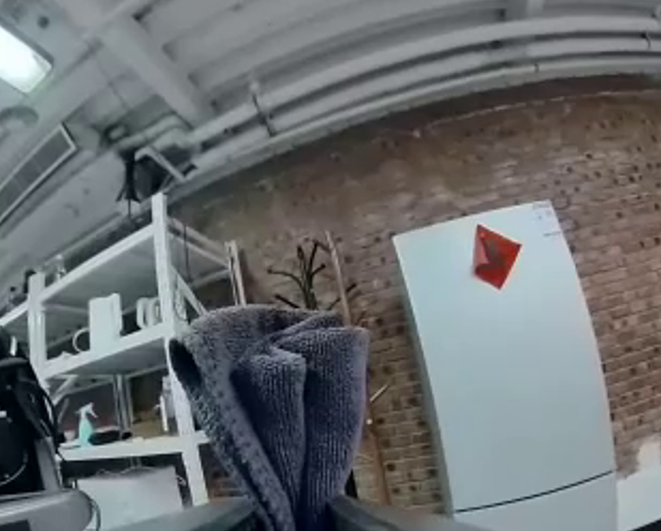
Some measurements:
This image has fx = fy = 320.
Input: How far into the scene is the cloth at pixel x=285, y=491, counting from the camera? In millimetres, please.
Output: Estimated at 81 mm.
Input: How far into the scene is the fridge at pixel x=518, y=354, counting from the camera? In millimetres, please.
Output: Estimated at 827 mm.
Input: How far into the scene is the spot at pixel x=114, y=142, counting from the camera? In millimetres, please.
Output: Estimated at 1741 mm.
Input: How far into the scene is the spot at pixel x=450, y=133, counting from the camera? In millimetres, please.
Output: Estimated at 1760 mm.
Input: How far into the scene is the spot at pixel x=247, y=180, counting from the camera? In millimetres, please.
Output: Estimated at 1975 mm.
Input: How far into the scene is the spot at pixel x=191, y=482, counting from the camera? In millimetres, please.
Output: Estimated at 861 mm.
